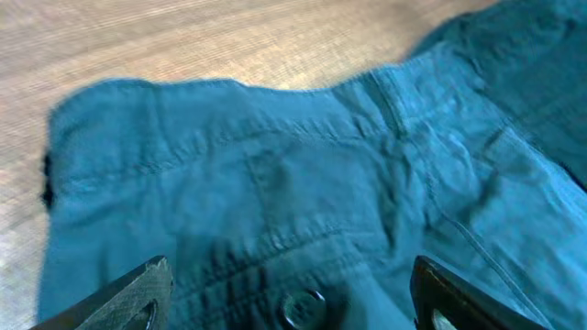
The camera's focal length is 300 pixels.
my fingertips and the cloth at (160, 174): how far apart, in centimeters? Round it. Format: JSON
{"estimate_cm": 8}
